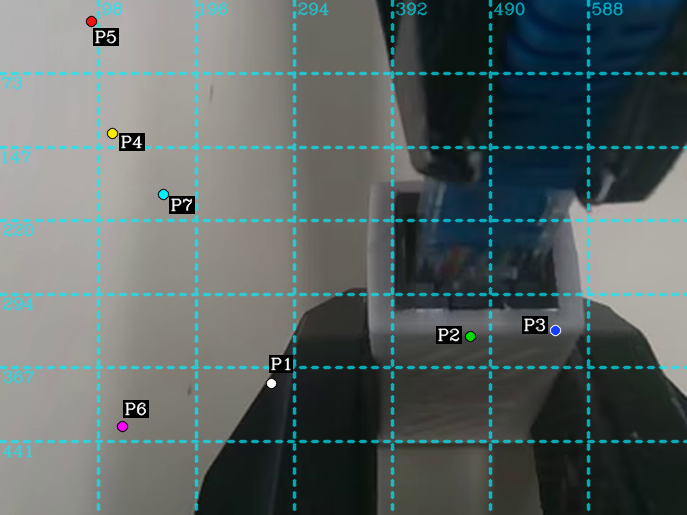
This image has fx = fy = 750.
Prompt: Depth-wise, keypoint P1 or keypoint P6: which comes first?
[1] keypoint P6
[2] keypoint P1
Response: [2] keypoint P1

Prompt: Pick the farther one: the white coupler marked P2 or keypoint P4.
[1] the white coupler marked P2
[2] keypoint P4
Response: [2] keypoint P4

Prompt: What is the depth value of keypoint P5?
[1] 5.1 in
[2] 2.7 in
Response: [1] 5.1 in

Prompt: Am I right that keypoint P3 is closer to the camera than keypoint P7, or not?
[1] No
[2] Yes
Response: [2] Yes

